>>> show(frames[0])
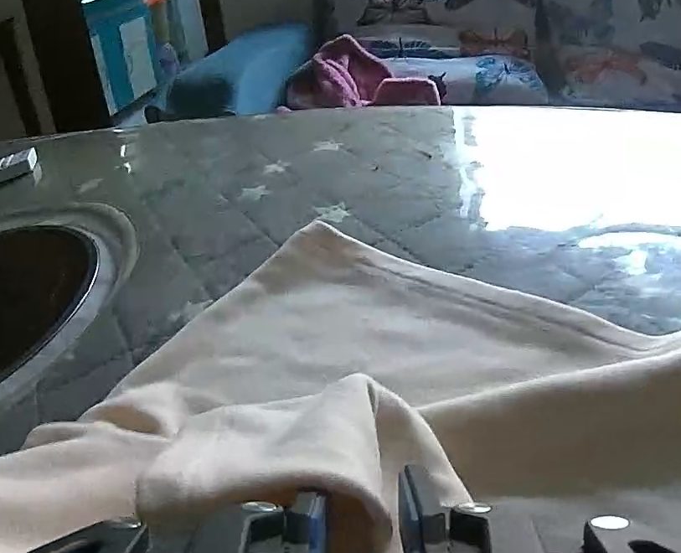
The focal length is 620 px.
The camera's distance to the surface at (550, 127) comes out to 492 mm.
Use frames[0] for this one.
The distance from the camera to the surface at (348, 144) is 503 mm.
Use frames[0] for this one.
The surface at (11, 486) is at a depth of 176 mm.
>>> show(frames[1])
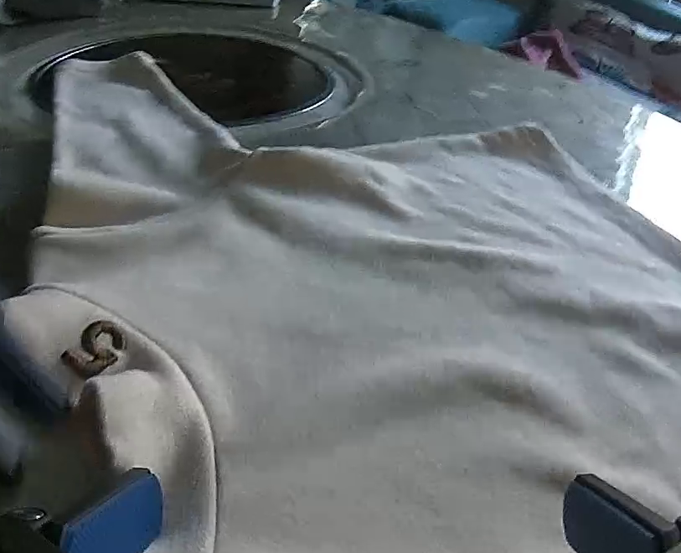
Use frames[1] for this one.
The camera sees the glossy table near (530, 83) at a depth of 564 mm.
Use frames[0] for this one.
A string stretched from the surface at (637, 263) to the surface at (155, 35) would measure 3627 mm.
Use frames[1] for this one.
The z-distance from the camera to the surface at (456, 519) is 162 mm.
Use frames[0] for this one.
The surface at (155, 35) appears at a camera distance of 3400 mm.
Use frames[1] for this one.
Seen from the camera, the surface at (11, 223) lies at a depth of 259 mm.
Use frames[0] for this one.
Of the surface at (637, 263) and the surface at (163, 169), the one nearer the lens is the surface at (637, 263).
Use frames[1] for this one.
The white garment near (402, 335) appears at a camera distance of 216 mm.
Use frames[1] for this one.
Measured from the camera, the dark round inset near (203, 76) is 452 mm away.
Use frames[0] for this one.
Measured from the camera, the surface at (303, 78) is 1556 mm away.
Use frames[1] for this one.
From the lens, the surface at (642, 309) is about 256 mm away.
